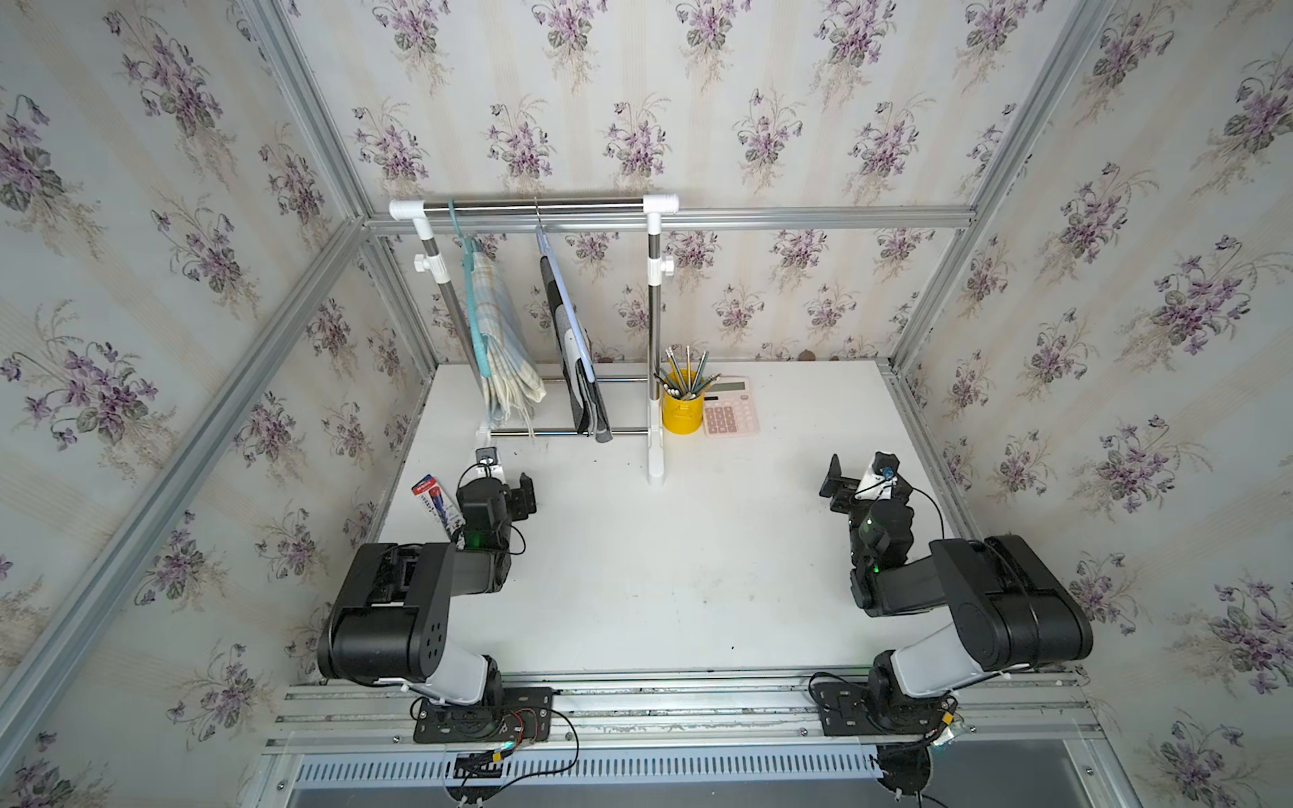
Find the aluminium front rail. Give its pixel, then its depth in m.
(705, 712), 0.761 m
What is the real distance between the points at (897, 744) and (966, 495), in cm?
54.2
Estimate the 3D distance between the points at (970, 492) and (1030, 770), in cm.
49.1
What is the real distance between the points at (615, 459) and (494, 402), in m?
0.279
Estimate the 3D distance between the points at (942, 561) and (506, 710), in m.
0.640
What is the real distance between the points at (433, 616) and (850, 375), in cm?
107.8
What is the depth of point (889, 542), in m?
0.677
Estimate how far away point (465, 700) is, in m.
0.608
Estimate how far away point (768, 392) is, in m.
1.184
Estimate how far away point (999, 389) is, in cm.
96.8
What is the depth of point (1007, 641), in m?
0.443
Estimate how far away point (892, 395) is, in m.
1.185
